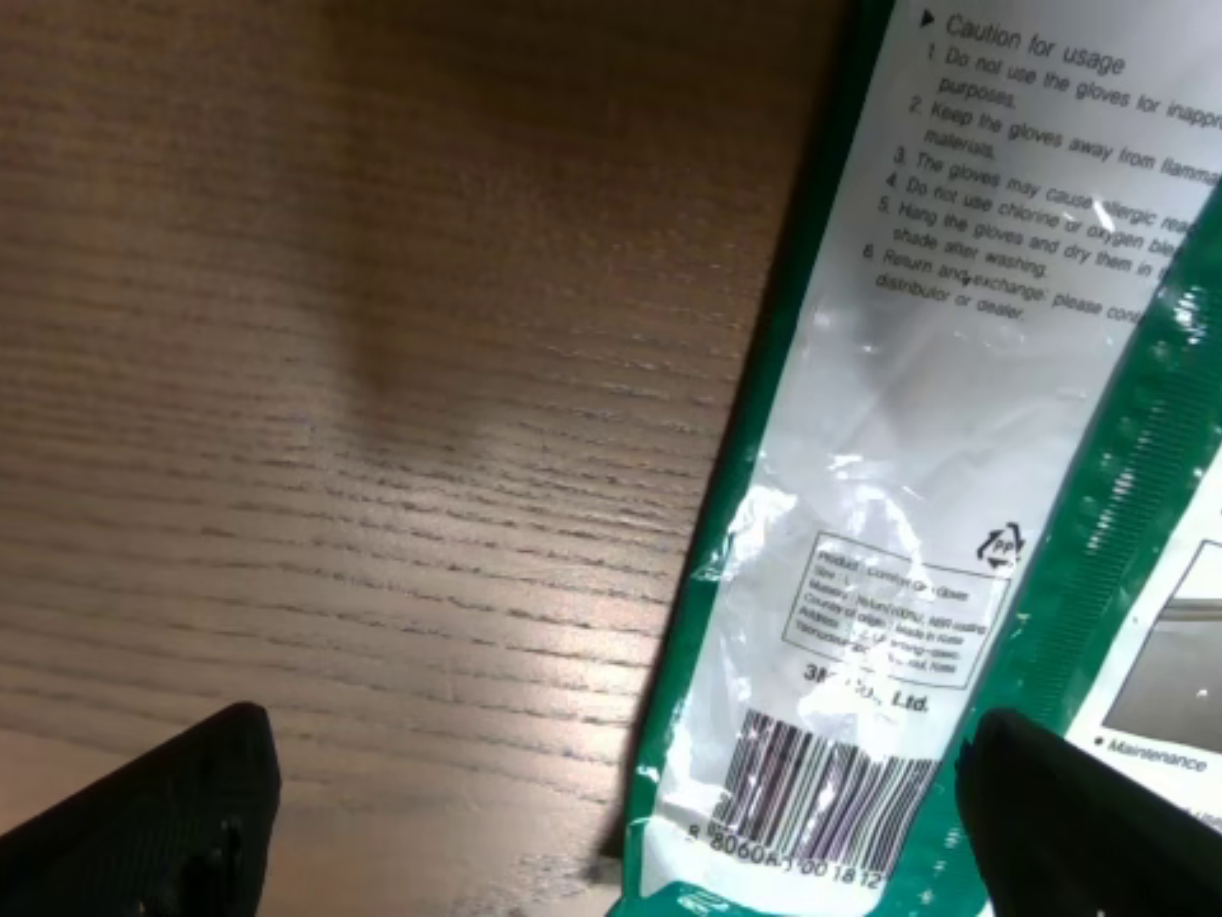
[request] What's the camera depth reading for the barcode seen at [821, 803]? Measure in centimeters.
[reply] 15.2
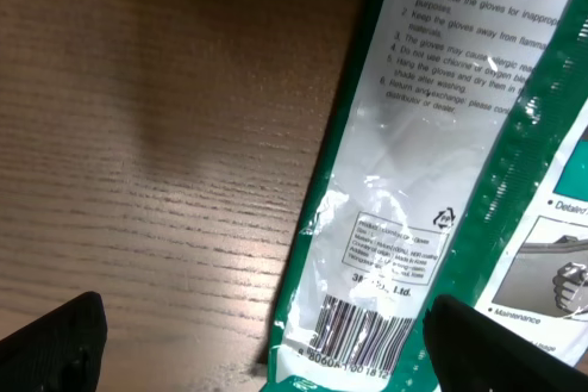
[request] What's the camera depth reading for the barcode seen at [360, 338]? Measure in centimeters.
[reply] 15.2
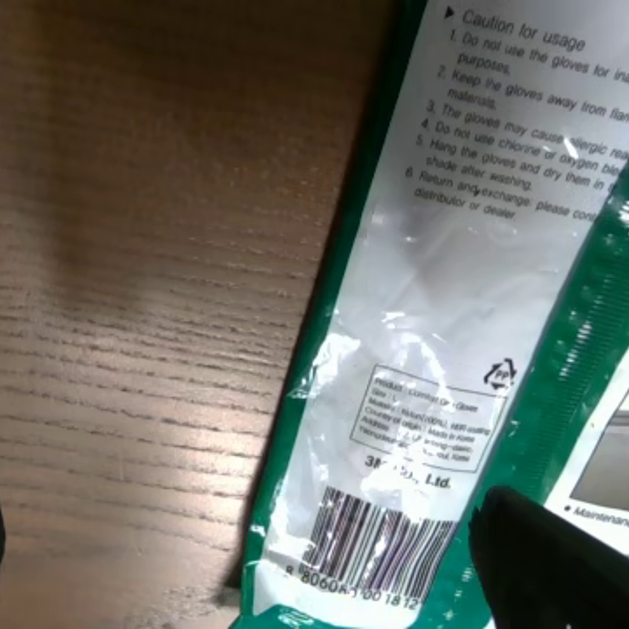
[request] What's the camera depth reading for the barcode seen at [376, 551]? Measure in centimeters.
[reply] 15.2
